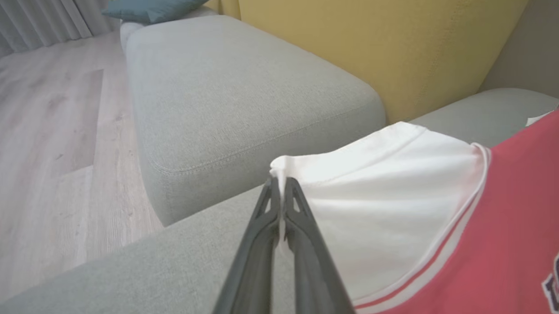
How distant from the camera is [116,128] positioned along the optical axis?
1.052 meters

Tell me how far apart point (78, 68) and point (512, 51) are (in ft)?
8.329

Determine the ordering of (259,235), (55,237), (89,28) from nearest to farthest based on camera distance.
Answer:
(259,235) < (55,237) < (89,28)

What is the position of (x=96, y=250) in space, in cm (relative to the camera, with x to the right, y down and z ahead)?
(-52.7, 26.9, 60.6)

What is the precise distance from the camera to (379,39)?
53.9 centimetres

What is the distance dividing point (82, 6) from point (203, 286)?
11.299ft

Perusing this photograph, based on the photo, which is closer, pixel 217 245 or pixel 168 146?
pixel 217 245

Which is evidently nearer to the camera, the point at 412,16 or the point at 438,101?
the point at 412,16

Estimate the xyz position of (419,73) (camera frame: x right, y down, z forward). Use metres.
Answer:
(0.318, -0.189, 0.494)

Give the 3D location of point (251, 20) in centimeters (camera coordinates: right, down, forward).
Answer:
(-14.1, -68.5, 111.7)

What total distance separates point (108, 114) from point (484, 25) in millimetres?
1511

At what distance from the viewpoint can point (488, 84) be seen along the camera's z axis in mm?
614

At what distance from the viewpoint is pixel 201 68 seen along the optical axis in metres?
0.585

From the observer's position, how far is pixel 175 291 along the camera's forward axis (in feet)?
0.635

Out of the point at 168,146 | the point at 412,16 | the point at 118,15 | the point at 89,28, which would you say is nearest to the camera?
the point at 168,146

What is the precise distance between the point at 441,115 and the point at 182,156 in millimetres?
483

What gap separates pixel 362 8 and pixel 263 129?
42.2 cm

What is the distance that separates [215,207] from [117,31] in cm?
327.0

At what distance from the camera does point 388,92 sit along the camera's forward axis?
570 millimetres

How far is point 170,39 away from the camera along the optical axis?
83.3 cm

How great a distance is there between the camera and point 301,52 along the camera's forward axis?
2.336 ft

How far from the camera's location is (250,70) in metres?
0.563

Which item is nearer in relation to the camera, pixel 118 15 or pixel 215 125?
pixel 215 125
